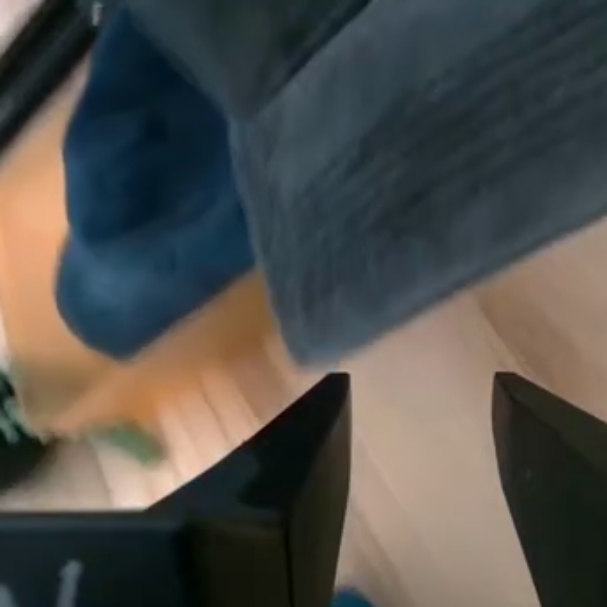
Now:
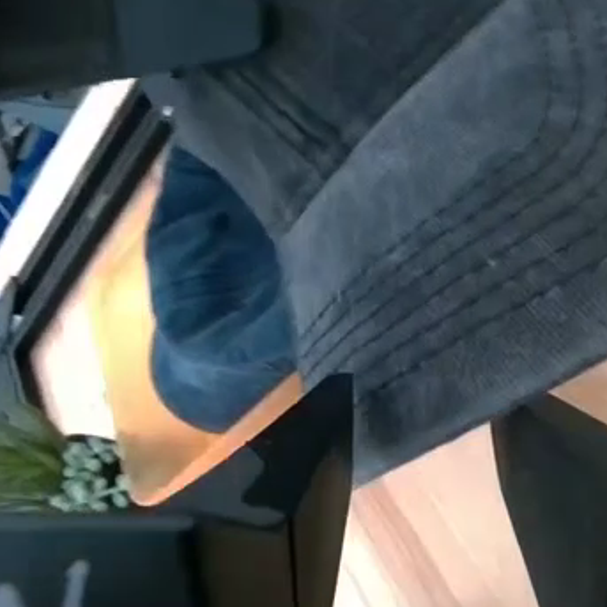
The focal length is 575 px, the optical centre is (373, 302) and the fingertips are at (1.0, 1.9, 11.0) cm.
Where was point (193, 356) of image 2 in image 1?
[113, 263]
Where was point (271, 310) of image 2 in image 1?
[214, 209]
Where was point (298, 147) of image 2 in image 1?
out of view
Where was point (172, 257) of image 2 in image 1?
[95, 156]
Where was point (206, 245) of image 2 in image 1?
[135, 147]
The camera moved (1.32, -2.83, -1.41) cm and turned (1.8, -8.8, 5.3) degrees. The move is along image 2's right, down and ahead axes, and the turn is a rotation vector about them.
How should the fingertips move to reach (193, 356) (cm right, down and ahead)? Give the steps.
Match in image 1: (113, 263)
Lens distortion: small
With the camera's turn undone = (113, 263) rotated by (-1.8, 8.8, -5.3) degrees = (212, 302)
Shift in y = 302 - 356 = -54 px
Pixels from centre = 302 - 302 = 0 px
Depth = (focal length * move down - pixels from centre * move ahead) / shift = (575 * (-2.83) - 0 * (-1.41)) / (-54) = (-1627.25 - 0) / (-54) = -1627.25 / (-54) = 30.1 cm
Right of the camera = (x - centre x) * depth / focal length = (193 - 373) * 30.1 / 575 = -9.4 cm
Down from the camera = (y - centre y) * depth / focal length = (356 - 302) * 30.1 / 575 = 2.8 cm
Offset = (right, down, depth) - fingertips = (-9.4, 2.8, 30.1) - (1.0, 1.9, 11.0) = (-10.4, 0.9, 19.1) cm
Is that point where the fingertips would close? no
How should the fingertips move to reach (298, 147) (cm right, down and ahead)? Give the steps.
Match in image 1: out of view, so can't triangulate
Depth ~ 14.2 cm
Right of the camera = (x - centre x) * depth / focal length = (298 - 373) * 14.2 / 575 = -1.9 cm
Down from the camera = (y - centre y) * depth / focal length = (147 - 302) * 14.2 / 575 = -3.8 cm
Offset = (right, down, depth) - fingertips = (-1.9, -3.8, 14.2) - (1.0, 1.9, 11.0) = (-2.9, -5.7, 3.2) cm
Is that point where the fingertips would close? no
